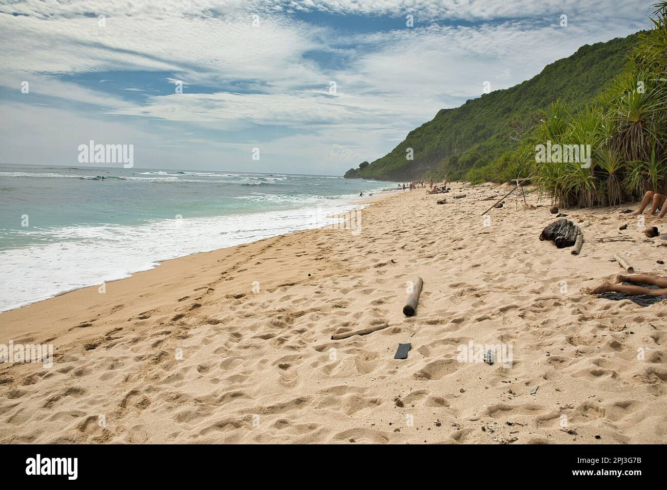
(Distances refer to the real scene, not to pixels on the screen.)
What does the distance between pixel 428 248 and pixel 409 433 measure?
18.6 feet

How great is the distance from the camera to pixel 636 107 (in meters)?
7.71

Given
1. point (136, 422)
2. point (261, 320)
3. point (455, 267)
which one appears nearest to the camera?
point (136, 422)

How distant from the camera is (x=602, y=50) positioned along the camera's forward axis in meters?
49.6

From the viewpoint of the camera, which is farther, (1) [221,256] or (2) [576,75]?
(2) [576,75]

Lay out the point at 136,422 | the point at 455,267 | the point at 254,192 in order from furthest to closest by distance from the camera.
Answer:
the point at 254,192
the point at 455,267
the point at 136,422

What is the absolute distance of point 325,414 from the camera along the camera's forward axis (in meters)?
2.85

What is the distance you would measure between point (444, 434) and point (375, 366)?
1.15 metres

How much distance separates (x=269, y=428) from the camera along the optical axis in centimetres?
273

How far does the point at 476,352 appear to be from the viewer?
348 centimetres

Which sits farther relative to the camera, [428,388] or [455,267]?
[455,267]

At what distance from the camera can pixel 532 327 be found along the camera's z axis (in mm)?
3770

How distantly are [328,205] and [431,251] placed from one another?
1777cm

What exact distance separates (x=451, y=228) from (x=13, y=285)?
9.51 metres

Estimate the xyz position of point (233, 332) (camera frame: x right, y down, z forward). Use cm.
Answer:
(-124, 109, 458)

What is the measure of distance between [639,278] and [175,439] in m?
4.95

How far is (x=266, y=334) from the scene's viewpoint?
4457mm

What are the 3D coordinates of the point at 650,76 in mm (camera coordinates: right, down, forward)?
(6760, -3607, 7859)

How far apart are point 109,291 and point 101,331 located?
6.83 feet

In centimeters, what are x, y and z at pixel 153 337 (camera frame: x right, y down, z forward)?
(-225, 116, 460)

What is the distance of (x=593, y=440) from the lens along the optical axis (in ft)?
7.22

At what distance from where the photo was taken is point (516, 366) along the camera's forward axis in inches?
125
